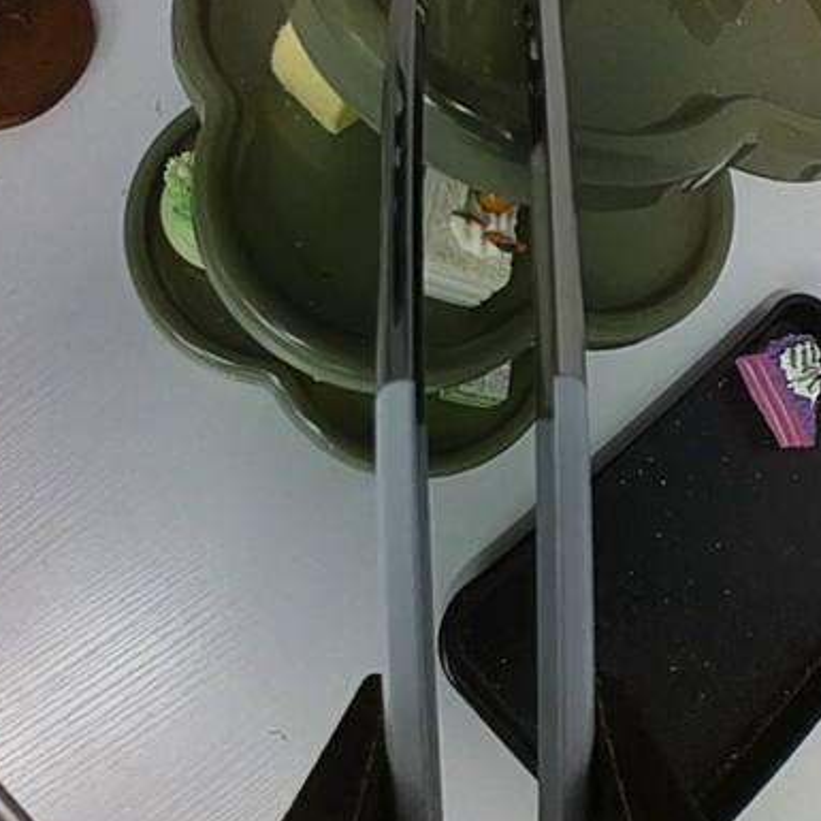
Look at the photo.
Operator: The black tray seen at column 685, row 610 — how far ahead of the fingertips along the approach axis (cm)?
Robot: Estimated 23.5 cm.
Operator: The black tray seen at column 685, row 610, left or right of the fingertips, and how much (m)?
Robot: 0.116 m to the right to line up with the black tray seen at column 685, row 610.
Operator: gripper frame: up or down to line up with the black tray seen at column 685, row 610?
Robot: In the gripper frame, pointing straight at the black tray seen at column 685, row 610 requires the gripper to move down.
